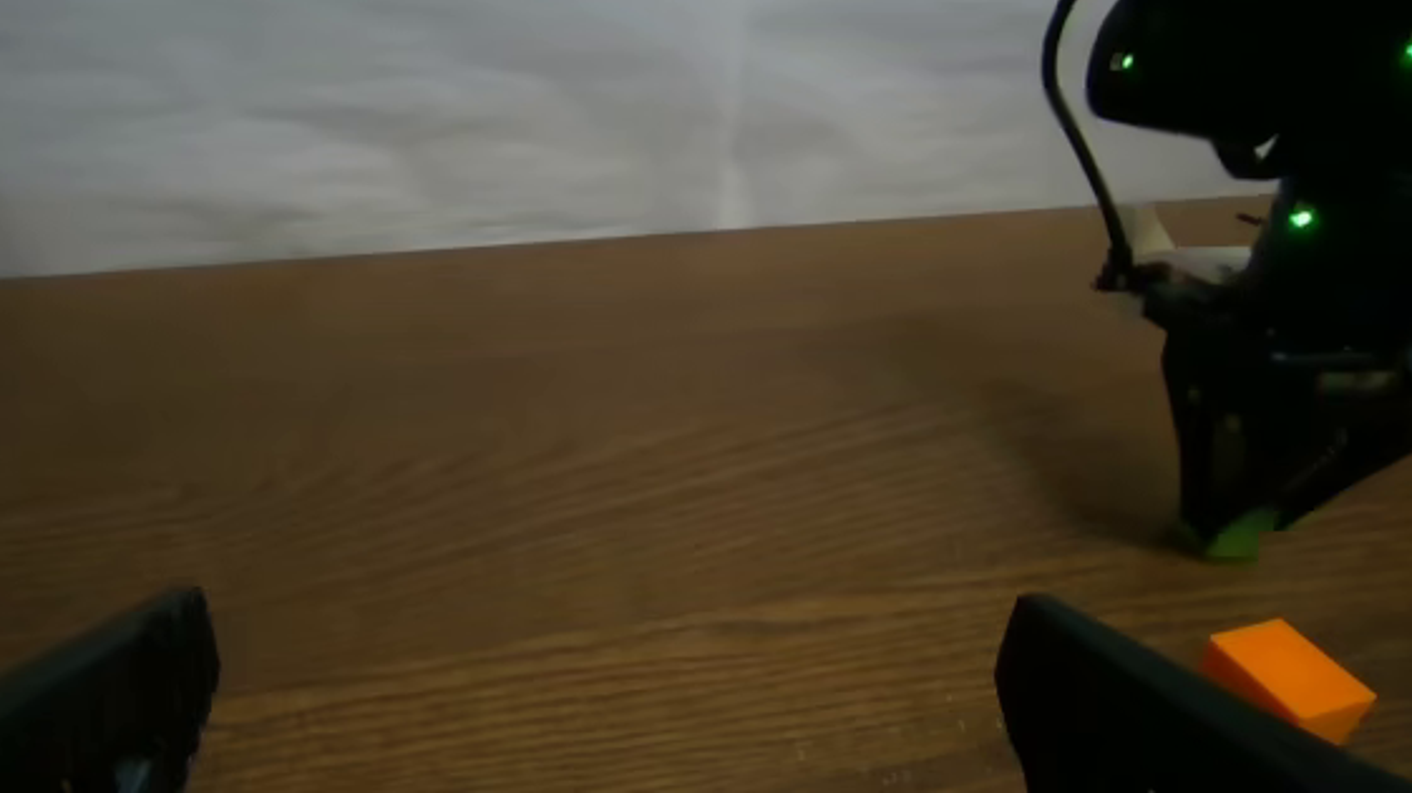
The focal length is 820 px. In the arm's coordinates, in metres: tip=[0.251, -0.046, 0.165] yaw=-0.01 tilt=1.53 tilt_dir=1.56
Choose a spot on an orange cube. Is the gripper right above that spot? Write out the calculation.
Orange cube: at (1289, 678)
Spot straight below the gripper: below the image
Error right in the image ≈ 0.186 m
Error up in the image ≈ 0.086 m
Image right, in the arm's axes = (cos(yaw), sin(yaw)) = (cos(-0.01), sin(-0.01)) = (1.000, -0.010)
Image up, in the arm's axes = (-sin(yaw), cos(yaw)) = (0.010, 1.000)
Move = error right · image right + error up · image up = 0.186 · (1.000, -0.010) + 0.086 · (0.010, 1.000) = (0.187, 0.084) m
Target = tip + move = (0.251, -0.046) + (0.187, 0.084) = (0.438, 0.038) m
Length of the move = √(0.187² + 0.084²) = 0.205 m
Lined up (within 0.02 m)? 0.205 ≥ 0.02, so no
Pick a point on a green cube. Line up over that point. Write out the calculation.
Green cube: at (1234, 539)
Spot straight below the gripper: below the image
Error right in the image ≈ 0.273 m
Error up in the image ≈ 0.207 m
Image right, in the arm's axes = (cos(yaw), sin(yaw)) = (cos(-0.01), sin(-0.01)) = (1.000, -0.010)
Image up, in the arm's axes = (-sin(yaw), cos(yaw)) = (0.010, 1.000)
Move = error right · image right + error up · image up = 0.273 · (1.000, -0.010) + 0.207 · (0.010, 1.000) = (0.275, 0.204) m
Target = tip + move = (0.251, -0.046) + (0.275, 0.204) = (0.526, 0.158) m
Length of the move = √(0.275² + 0.204²) = 0.342 m
Already lined up (within 0.02 m)? 0.342 ≥ 0.02, so no
